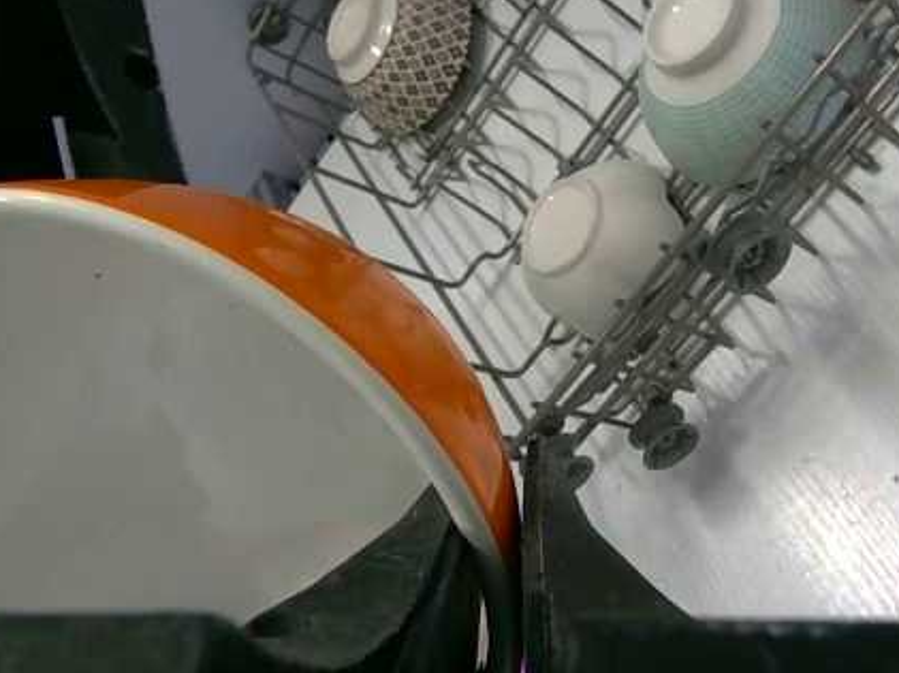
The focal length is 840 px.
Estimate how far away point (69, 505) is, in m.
0.15
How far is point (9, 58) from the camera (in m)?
0.19
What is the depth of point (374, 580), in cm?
8.7
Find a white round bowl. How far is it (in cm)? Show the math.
Position in the image: (596, 229)
Edge pixels: (540, 304), (647, 165)
Apparent span = √((647 − 540)² + (304 − 165)²) = 175 px
Actual span ≈ 9.1 cm
Distance from the camera = focal length × actual span / apparent span = 840 × 9.1 / 175 = 43.7 cm
